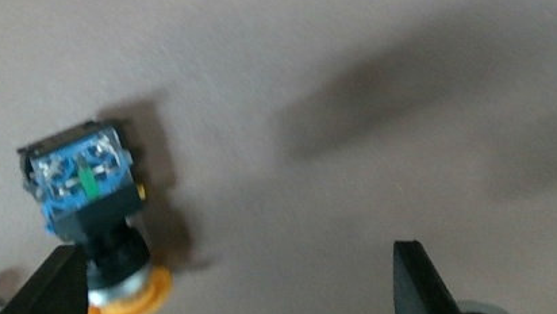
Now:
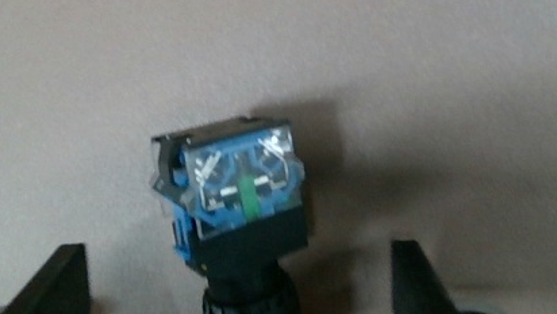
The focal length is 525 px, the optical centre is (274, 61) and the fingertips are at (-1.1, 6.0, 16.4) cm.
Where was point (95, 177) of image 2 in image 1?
out of view
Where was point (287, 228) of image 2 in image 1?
[123, 199]
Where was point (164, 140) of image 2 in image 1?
[24, 151]
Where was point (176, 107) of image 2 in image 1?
[42, 116]
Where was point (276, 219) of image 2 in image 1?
[113, 195]
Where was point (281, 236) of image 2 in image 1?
[120, 205]
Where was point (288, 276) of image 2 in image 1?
[135, 230]
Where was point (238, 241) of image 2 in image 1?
[86, 216]
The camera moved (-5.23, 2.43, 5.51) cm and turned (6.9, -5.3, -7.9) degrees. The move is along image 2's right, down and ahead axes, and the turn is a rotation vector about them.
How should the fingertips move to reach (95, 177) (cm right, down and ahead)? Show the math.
In image 1: out of view, so can't triangulate
Depth ≈ 20.2 cm
Right of the camera = (x - centre x) · depth / focal length = (95 - 274) · 20.2 / 525 = -6.9 cm
Down from the camera = (y - centre y) · depth / focal length = (177 - 61) · 20.2 / 525 = 4.5 cm
Offset = (right, down, depth) - fingertips = (-6.9, 4.5, 20.2) - (-1.1, 6.0, 16.4) = (-5.8, -1.5, 3.8) cm
Would the fingertips close on that exact spot? no
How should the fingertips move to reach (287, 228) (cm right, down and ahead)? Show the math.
In image 1: (123, 199)
Lens distortion: small
Corrected for the turn = (123, 199) rotated by (-6.9, 5.3, 7.9) degrees = (148, 245)
Parallax in x = 148 - 287 = -139 px
Pixels from centre = 148 - 274 = -126 px
Depth = (focal length · move right - pixels from centre · move ahead) / parallax = (525 · (-5.23) - (-126) · 5.51) / (-139) = (-2745.75 - (-694.26)) / (-139) = -2051.49 / (-139) = 14.8 cm
Right of the camera = (x - centre x) · depth / focal length = (287 - 274) · 14.8 / 525 = 0.4 cm
Down from the camera = (y - centre y) · depth / focal length = (228 - 61) · 14.8 / 525 = 4.7 cm
Offset = (right, down, depth) - fingertips = (0.4, 4.7, 14.8) - (-1.1, 6.0, 16.4) = (1.5, -1.3, -1.6) cm
Would the fingertips close on that exact spot? maybe
